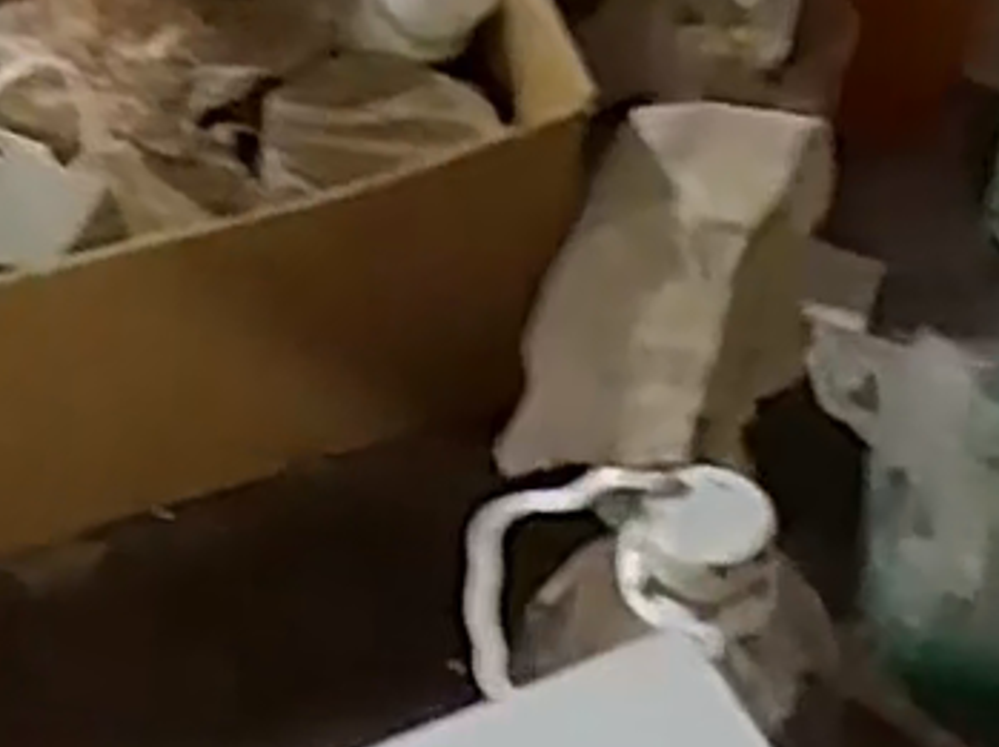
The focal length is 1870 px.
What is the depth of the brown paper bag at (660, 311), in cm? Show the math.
Edges: (534, 307), (870, 307)
Physical span ~ 10.2 cm
Span in pixels = 870 - 534 = 336 px
Depth = focal length * physical span / span in pixels = 1870 * 10.2 / 336 = 56.8 cm
